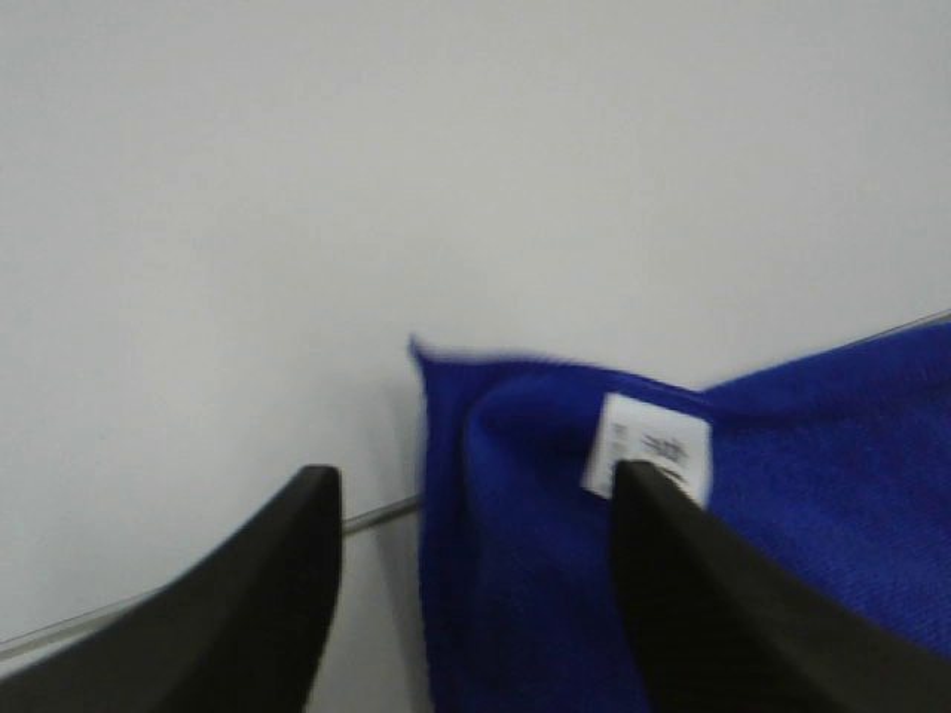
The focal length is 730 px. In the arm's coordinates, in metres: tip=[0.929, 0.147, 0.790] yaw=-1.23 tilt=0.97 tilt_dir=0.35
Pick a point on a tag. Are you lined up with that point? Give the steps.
Tag: at (635, 430)
Going straight down, the gripper lands at: (468, 611)
Offset right in the picture ≈ 0.044 m
Offset up in the picture ≈ 0.047 m
Picture right, in the arm's axes = (cos(yaw), sin(yaw)) = (cos(-1.23), sin(-1.23)) = (0.334, -0.942)
Picture up, in the arm's axes = (-sin(yaw), cos(yaw)) = (0.942, 0.334)
Move = offset right × picture right + offset up × picture up = 0.044 × (0.334, -0.942) + 0.047 × (0.942, 0.334) = (0.059, -0.026) m
New position = tip + move = (0.929, 0.147) + (0.059, -0.026) = (0.988, 0.121) m
Distance to move = √(0.059² + (-0.026)²) = 0.064 m
Lined up (within 0.02 m)? 0.064 ≥ 0.02, so no
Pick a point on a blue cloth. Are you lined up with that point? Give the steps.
Blue cloth: at (834, 438)
Going straight down, the gripper lands at: (468, 611)
Offset right in the picture ≈ 0.098 m
Offset up in the picture ≈ 0.046 m
Picture right, in the arm's axes = (cos(yaw), sin(yaw)) = (cos(-1.23), sin(-1.23)) = (0.334, -0.942)
Picture up, in the arm's axes = (-sin(yaw), cos(yaw)) = (0.942, 0.334)
Move = offset right × picture right + offset up × picture up = 0.098 × (0.334, -0.942) + 0.046 × (0.942, 0.334) = (0.076, -0.077) m
New position = tip + move = (0.929, 0.147) + (0.076, -0.077) = (1.005, 0.070) m
Distance to move = √(0.076² + (-0.077)²) = 0.108 m
Lined up (within 0.02 m)? 0.108 ≥ 0.02, so no
